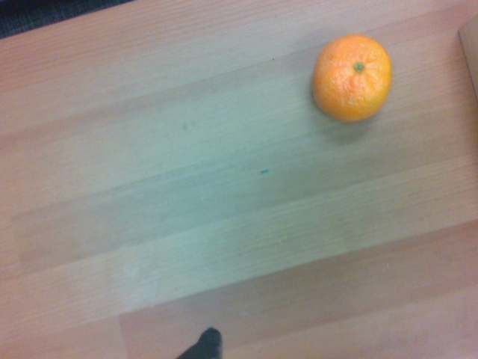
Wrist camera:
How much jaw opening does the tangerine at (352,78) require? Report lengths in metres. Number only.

0.050

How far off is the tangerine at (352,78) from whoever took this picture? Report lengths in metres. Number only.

0.286

